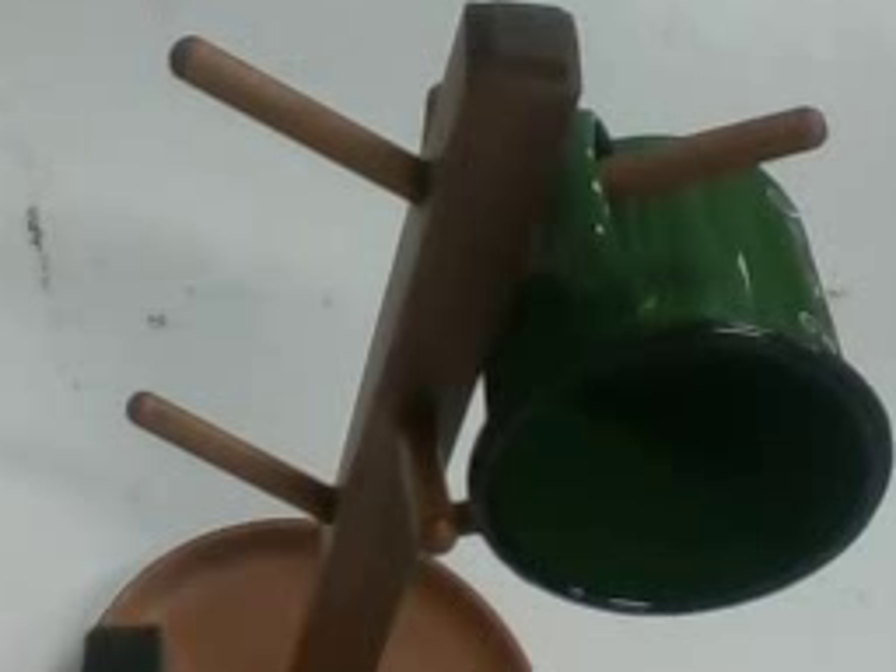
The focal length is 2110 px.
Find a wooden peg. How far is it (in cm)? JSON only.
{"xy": [204, 64], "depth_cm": 41.5}
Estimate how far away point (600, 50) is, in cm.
88.1
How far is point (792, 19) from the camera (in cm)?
91.2
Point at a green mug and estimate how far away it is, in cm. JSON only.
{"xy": [684, 449], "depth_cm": 50.5}
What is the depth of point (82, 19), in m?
0.848
